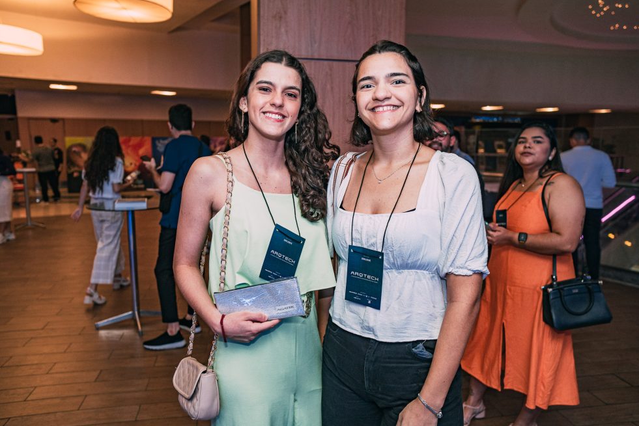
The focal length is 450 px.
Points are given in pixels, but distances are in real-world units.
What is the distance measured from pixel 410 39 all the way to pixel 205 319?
983 centimetres

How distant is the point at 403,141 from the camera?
4.51 ft

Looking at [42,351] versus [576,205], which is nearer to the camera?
[576,205]

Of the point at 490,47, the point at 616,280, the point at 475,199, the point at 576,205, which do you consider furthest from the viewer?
the point at 490,47

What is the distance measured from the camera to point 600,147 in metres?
7.05

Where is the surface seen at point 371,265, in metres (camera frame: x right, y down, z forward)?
(0.15, 0.15, 1.28)

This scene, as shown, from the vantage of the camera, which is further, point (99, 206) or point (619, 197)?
point (619, 197)

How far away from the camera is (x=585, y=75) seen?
1102 cm

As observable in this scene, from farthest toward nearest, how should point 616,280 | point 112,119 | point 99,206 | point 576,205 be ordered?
point 112,119 > point 616,280 > point 99,206 > point 576,205

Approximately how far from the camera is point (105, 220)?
14.8 ft

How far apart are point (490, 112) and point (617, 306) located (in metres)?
12.0

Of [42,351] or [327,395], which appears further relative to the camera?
[42,351]

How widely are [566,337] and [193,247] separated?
2.01 metres

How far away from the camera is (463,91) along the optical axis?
1062cm

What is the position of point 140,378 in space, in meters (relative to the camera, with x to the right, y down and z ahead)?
(-1.24, 1.15, 3.10)

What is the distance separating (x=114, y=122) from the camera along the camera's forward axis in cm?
1382

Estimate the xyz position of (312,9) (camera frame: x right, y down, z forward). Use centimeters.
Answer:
(-3, -110, 241)

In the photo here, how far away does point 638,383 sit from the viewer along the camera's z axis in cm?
308

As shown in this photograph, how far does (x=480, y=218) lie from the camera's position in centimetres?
123

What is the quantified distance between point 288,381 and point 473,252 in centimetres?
69

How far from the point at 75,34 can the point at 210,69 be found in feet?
8.93

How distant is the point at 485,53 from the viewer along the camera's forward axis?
10491mm

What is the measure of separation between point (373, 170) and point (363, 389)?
2.18 ft
